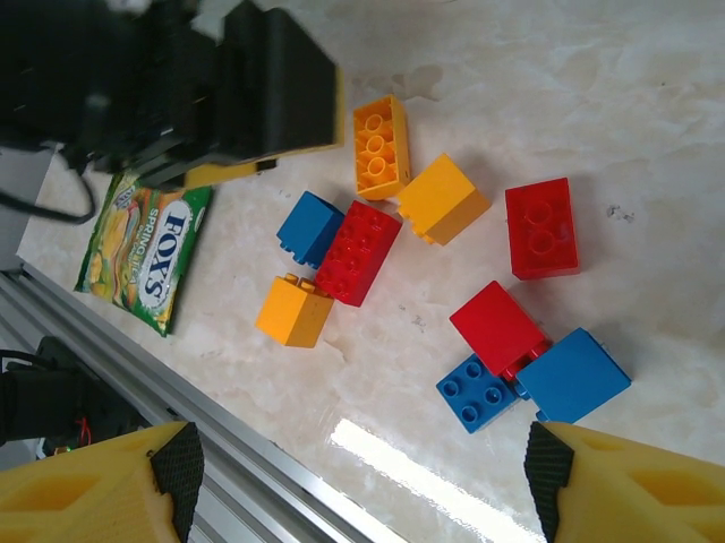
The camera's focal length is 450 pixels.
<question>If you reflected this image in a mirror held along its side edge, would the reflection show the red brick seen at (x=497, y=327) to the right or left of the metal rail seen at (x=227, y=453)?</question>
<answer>left</answer>
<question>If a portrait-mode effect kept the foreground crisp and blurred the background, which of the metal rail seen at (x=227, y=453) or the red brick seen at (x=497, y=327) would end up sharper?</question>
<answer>the red brick</answer>
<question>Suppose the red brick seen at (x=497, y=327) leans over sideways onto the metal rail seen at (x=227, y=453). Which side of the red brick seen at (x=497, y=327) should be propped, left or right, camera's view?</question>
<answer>left</answer>
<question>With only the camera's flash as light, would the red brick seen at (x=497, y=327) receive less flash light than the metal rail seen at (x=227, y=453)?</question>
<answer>no</answer>
